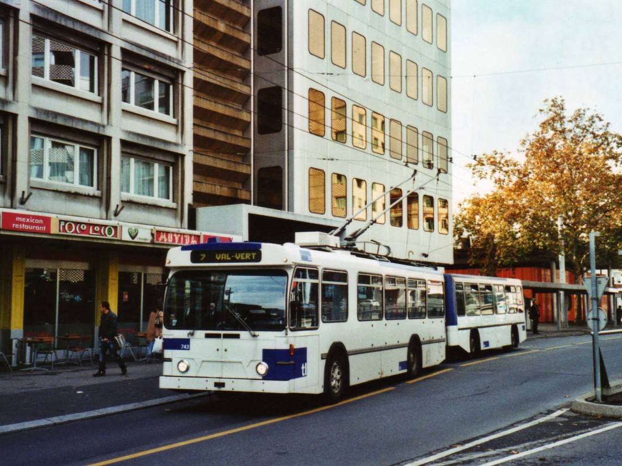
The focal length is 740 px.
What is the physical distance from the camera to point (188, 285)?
12.3 meters

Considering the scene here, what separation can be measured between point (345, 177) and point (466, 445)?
80.6 feet

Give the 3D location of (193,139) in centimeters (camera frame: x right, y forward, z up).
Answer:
(-435, 2752, 345)

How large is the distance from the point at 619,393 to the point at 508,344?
13730 mm

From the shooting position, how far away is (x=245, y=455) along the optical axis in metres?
8.68

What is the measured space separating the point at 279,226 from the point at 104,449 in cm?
2024

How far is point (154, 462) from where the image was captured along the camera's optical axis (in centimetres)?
833

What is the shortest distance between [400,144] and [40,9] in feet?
70.7

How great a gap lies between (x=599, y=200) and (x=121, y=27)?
1210 inches

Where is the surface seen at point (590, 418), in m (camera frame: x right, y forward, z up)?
(4.29, 11.40, -2.85)

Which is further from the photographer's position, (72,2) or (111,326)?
(72,2)

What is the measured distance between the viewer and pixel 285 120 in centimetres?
3043

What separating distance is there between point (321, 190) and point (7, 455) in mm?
23458

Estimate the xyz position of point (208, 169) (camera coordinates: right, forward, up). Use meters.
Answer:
(-3.93, 28.47, 2.43)

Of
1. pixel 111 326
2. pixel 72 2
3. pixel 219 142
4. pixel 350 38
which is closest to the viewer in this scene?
pixel 111 326

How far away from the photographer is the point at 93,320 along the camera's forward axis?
22340mm

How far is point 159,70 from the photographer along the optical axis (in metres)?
24.2

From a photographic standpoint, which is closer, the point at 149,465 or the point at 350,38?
the point at 149,465

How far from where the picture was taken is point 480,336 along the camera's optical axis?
2362 cm

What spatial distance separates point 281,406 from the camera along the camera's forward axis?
13010 mm

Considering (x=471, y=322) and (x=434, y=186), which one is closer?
(x=471, y=322)

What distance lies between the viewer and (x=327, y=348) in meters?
12.9

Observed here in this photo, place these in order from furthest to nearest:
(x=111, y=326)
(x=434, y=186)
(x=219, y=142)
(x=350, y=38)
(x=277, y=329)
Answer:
(x=434, y=186)
(x=350, y=38)
(x=219, y=142)
(x=111, y=326)
(x=277, y=329)
